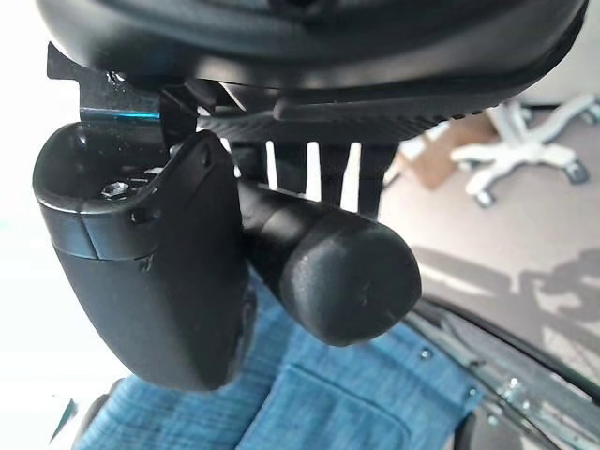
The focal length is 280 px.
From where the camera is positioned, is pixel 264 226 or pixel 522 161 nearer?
pixel 264 226

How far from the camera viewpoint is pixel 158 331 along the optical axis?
0.062 m

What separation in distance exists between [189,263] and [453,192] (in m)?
1.369

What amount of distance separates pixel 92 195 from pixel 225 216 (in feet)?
0.087

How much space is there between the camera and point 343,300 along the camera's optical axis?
6.9cm

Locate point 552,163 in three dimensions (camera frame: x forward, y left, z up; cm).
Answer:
(95.7, -85.1, 24.0)

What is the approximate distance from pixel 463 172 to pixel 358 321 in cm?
140.0

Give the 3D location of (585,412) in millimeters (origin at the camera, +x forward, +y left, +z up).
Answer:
(270, -278, -174)

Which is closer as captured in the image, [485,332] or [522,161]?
[485,332]

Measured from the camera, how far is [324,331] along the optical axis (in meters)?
0.069

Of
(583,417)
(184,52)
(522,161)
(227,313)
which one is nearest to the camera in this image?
(184,52)

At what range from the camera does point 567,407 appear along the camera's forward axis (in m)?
0.281

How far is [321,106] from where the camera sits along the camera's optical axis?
61mm

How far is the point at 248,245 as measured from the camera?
0.273ft

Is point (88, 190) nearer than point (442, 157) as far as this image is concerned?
Yes

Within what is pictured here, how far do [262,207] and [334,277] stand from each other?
3.5 centimetres

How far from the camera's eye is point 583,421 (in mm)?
270

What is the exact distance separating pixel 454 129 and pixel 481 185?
0.908 ft

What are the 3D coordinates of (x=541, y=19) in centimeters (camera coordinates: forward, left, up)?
(4.6, -4.0, 3.6)

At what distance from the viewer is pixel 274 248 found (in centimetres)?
7.5

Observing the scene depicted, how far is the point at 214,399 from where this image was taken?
0.218m

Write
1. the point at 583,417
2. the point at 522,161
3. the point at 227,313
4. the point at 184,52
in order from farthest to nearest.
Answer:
the point at 522,161 → the point at 583,417 → the point at 227,313 → the point at 184,52

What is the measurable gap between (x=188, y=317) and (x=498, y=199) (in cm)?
124.1
